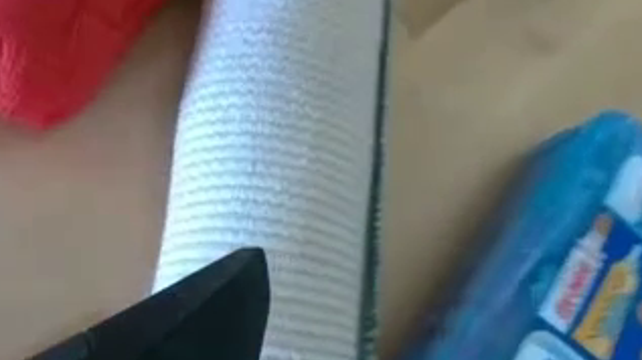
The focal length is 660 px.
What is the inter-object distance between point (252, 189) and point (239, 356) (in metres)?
0.073

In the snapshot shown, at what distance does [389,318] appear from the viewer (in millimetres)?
205

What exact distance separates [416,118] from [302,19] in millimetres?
63

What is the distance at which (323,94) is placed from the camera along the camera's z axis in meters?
0.175

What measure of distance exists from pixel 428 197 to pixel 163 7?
0.103 metres

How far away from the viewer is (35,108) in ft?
0.582

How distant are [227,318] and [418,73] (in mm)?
154

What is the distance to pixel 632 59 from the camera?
0.259m

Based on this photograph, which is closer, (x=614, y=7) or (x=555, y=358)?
(x=555, y=358)

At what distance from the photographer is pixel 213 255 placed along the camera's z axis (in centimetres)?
16.3

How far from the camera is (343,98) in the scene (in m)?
0.178

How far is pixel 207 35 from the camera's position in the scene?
0.599 ft

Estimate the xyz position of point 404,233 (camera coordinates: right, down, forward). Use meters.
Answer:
(0.028, 0.017, 0.213)

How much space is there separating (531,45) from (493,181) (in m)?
0.060

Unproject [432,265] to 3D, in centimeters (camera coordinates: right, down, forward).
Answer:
(3.7, 2.8, 21.3)

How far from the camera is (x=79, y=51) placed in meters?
0.177

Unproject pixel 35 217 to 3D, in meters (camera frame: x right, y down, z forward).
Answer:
(-0.074, 0.010, 0.186)

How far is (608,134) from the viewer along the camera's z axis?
211mm

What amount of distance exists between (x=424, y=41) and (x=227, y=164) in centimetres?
9.9

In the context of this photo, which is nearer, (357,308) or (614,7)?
(357,308)

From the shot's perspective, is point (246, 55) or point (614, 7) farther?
point (614, 7)
